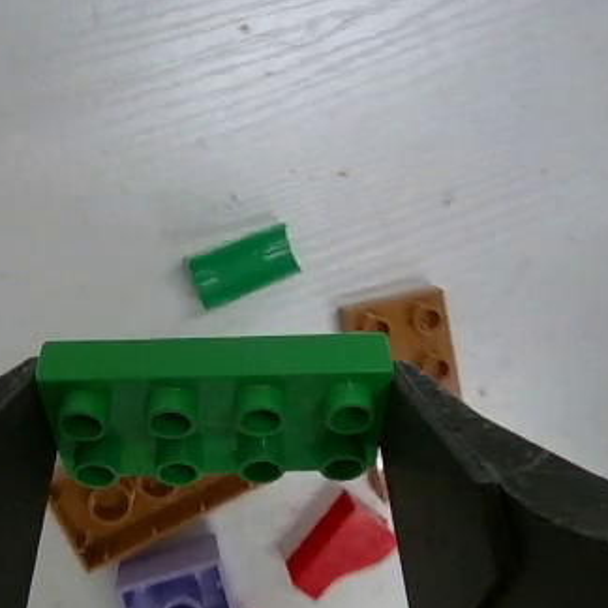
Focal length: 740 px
**Seen from the camera, does the green brick at (175,411) appear closer or farther than the red lego at (349,539)?**
Closer

**In the image, is the green brick at (175,411) up or down from the purple lego at (171,586)?**
Up

**Is the purple lego at (171,586) a place that the green brick at (175,411) reaches by moving closer to the camera or farther from the camera?**
Farther

**I need the red lego at (349,539) at the green brick at (175,411). Do I move it left or right in the picture?**
Left

**Which way, left or right, should the purple lego at (171,586) be dragged across the image to reach the red lego at (349,539)?**
Right

**Is the red lego at (349,539) thinner than 0.84 cm in width? (yes/no)**
No

